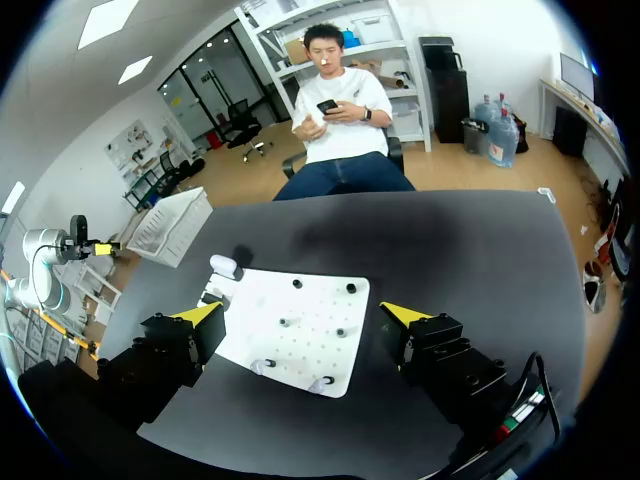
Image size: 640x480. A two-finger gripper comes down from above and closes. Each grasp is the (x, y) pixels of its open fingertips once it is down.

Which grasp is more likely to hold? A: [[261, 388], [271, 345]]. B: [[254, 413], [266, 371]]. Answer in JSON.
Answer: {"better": "A", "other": "finger_hits_object"}

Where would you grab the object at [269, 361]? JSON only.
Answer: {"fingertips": [[261, 390], [271, 343]]}

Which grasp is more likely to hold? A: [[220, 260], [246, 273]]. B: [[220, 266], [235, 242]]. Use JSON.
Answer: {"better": "A", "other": "finger_hits_object"}

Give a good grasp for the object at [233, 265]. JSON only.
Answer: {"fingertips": [[221, 288], [237, 254]]}

